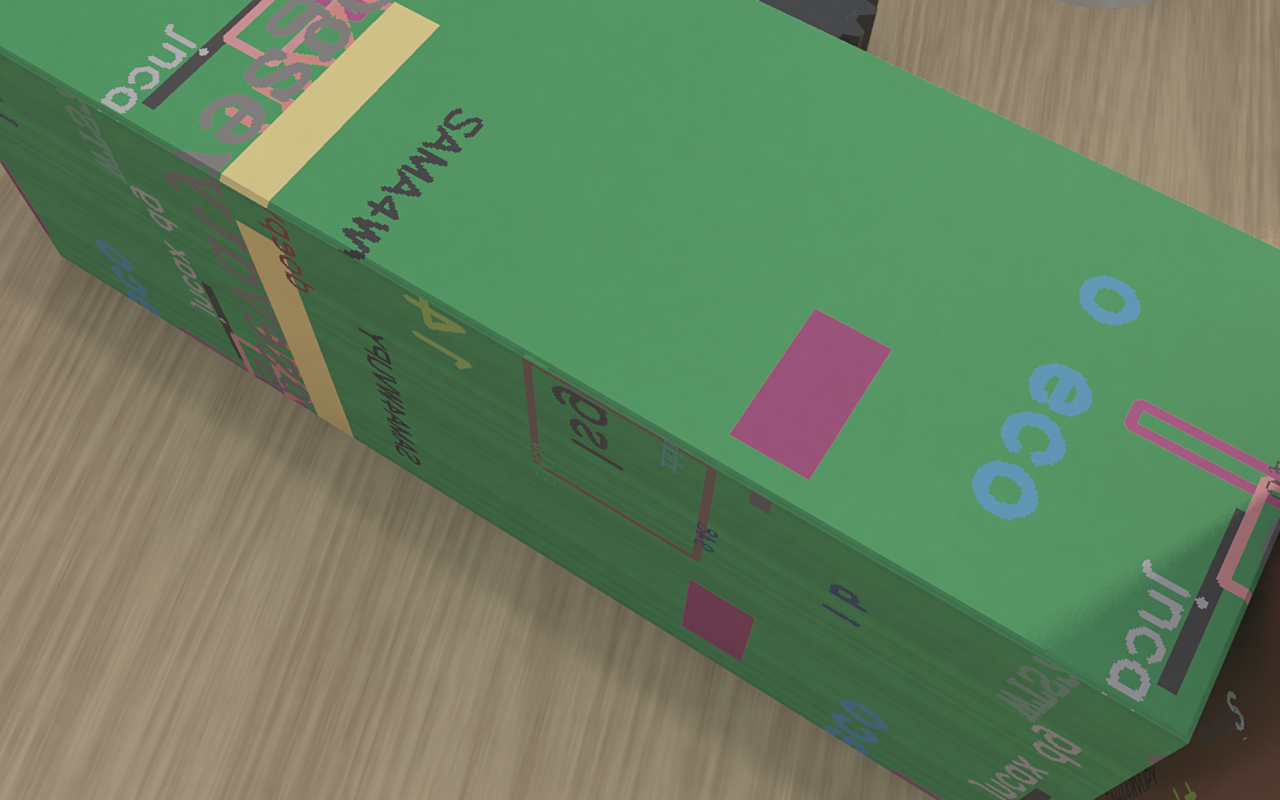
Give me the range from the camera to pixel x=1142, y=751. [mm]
155
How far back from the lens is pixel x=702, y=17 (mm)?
196
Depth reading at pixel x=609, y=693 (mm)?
220
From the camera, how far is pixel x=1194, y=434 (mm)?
164
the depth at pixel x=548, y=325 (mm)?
169
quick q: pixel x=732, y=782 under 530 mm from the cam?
yes
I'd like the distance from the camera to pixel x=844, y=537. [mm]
157
